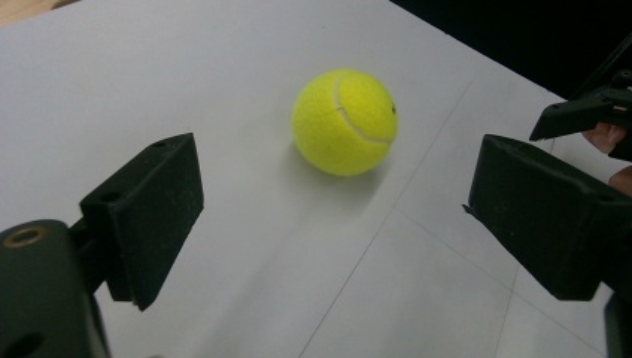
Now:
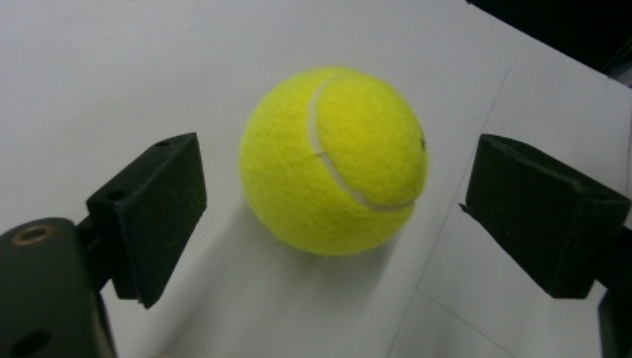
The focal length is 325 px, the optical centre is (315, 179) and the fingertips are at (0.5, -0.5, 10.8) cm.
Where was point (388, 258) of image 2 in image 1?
[377, 188]
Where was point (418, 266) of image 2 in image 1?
[395, 195]
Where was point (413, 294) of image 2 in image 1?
[391, 210]
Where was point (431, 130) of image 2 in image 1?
[410, 118]
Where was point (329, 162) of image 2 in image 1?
[343, 112]
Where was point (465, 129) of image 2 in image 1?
[434, 118]
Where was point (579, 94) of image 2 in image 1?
[522, 100]
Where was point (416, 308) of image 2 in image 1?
[393, 217]
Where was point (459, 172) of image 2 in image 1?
[427, 143]
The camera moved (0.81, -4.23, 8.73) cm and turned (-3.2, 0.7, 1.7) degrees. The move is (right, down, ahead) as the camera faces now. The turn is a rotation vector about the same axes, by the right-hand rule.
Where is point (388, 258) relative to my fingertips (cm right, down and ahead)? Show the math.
In image 1: (377, 188)
Lens distortion: small
With the camera's turn undone = (377, 188) rotated by (3.2, -0.7, -1.7) degrees = (373, 168)
Disparity in y = 168 - 258 = -90 px
Pixels from centre = 168 - 179 = -11 px
Depth = (focal length * move down - pixels from centre * move ahead) / disparity = (325 * (-4.23) - (-11) * 8.73) / (-90) = (-1374.75 - (-96.03)) / (-90) = -1278.72 / (-90) = 14.2 cm
Right of the camera = (x - centre x) * depth / focal length = (388 - 315) * 14.2 / 325 = 3.2 cm
Down from the camera = (y - centre y) * depth / focal length = (258 - 179) * 14.2 / 325 = 3.5 cm
Offset = (right, down, depth) - fingertips = (3.2, 3.5, 14.2) - (0.5, -0.5, 10.8) = (2.7, 4.0, 3.4) cm
Would closing now pinch that exact spot? no
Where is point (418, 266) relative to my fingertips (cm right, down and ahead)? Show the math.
In image 1: (395, 195)
Lens distortion: small
With the camera's turn undone = (395, 195) rotated by (3.2, -0.7, -1.7) degrees = (391, 175)
Disparity in y = 175 - 266 = -91 px
Pixels from centre = 175 - 179 = -4 px
Depth = (focal length * move down - pixels from centre * move ahead) / disparity = (325 * (-4.23) - (-4) * 8.73) / (-91) = (-1374.75 - (-34.92)) / (-91) = -1339.83 / (-91) = 14.7 cm
Right of the camera = (x - centre x) * depth / focal length = (418 - 315) * 14.7 / 325 = 4.7 cm
Down from the camera = (y - centre y) * depth / focal length = (266 - 179) * 14.7 / 325 = 3.9 cm
Offset = (right, down, depth) - fingertips = (4.7, 3.9, 14.7) - (0.5, -0.5, 10.8) = (4.2, 4.4, 3.9) cm
Would closing now pinch that exact spot? no
